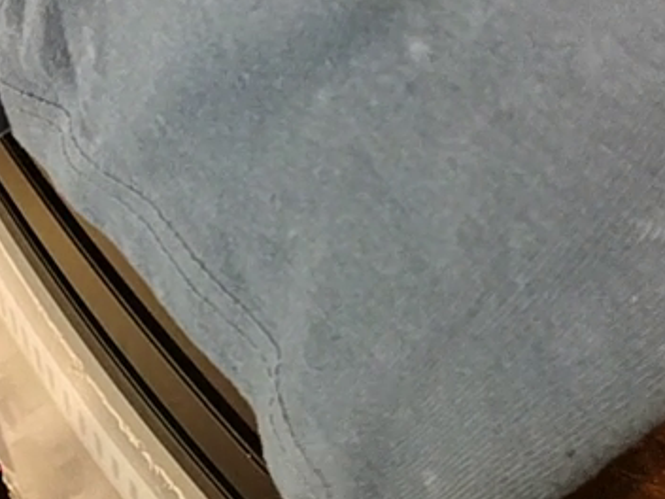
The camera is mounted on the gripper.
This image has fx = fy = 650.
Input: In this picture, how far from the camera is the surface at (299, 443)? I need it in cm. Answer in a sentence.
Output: I'd estimate 9 centimeters.
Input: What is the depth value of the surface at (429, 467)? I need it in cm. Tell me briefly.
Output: Estimated at 8 centimeters.
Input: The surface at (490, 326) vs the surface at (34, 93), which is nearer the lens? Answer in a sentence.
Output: The surface at (490, 326) is nearer.
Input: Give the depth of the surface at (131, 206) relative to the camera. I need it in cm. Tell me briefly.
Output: 11 centimeters or so.
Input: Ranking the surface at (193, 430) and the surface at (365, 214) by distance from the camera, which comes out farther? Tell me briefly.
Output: The surface at (193, 430), I'd say.
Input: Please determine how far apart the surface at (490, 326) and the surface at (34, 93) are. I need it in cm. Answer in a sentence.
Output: I'd say 10 centimeters.
